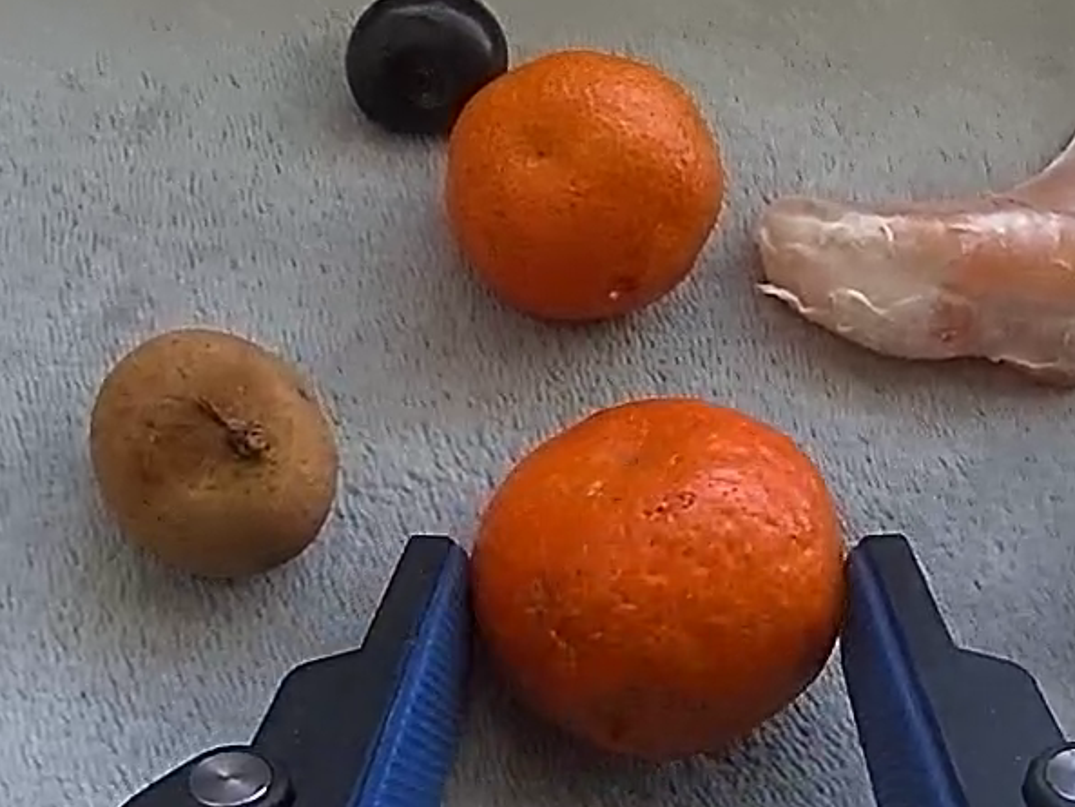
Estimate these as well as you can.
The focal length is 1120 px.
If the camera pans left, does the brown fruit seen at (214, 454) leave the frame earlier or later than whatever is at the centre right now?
later
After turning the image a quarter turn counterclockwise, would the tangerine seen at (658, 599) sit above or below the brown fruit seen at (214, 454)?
above
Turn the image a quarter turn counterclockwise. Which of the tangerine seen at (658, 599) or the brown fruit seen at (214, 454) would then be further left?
the brown fruit
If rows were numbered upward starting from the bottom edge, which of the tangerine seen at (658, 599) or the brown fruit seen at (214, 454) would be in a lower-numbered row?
the tangerine
